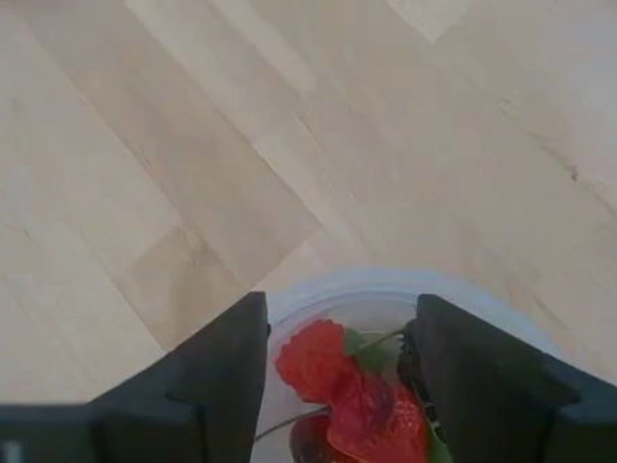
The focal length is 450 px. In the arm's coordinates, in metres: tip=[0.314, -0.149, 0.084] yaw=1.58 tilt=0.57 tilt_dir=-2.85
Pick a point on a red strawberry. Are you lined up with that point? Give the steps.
Red strawberry: pixel (315, 364)
Going straight down, the gripper lands at: (358, 330)
Gap right in the picture: about -0.014 m
Gap up in the picture: about -0.012 m
Picture right, in the arm's axes = (cos(yaw), sin(yaw)) = (cos(1.58), sin(1.58)) = (-0.009, 1.000)
Picture up, in the arm's axes = (-sin(yaw), cos(yaw)) = (-1.000, -0.009)
Move = gap right * picture right + gap up * picture up = -0.014 * (-0.009, 1.000) + (-0.012) * (-1.000, -0.009) = (0.012, -0.014) m
Goal = tip + move = (0.314, -0.149) + (0.012, -0.014) = (0.326, -0.163) m
Distance to move = sqrt(0.012^2 + (-0.014)^2) = 0.018 m
Lined up (within 0.02 m)? 0.018 < 0.02, so yes
